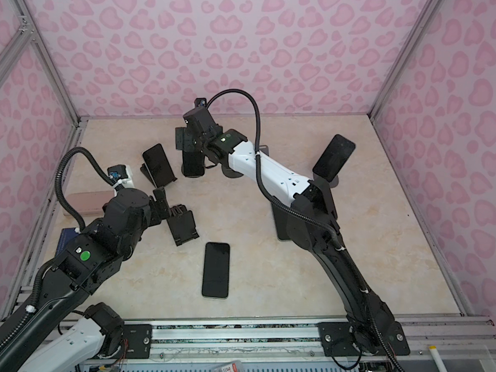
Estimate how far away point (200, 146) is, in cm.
77.5
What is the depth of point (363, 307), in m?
0.640
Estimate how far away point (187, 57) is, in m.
1.061
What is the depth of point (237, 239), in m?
0.911
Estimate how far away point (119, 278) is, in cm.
84.5
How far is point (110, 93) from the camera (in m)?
1.173
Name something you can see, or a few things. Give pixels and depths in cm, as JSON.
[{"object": "teal-edged phone on round stand", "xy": [215, 270], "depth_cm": 84.9}, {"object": "black folding stand, front", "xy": [181, 233], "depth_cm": 89.5}]
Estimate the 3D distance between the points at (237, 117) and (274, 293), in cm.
64.9
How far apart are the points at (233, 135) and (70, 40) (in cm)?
65.2
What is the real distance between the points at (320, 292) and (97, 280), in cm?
60.7
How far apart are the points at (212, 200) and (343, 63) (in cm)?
65.9
